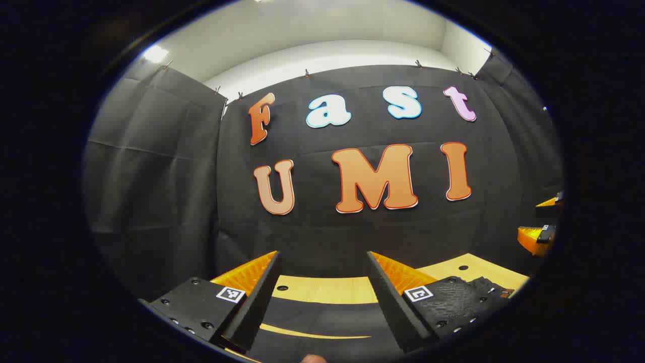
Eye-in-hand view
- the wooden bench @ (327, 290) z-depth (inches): 24
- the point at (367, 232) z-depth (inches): 28
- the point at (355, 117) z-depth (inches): 28
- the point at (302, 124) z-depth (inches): 33
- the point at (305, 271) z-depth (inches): 32
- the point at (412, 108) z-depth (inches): 24
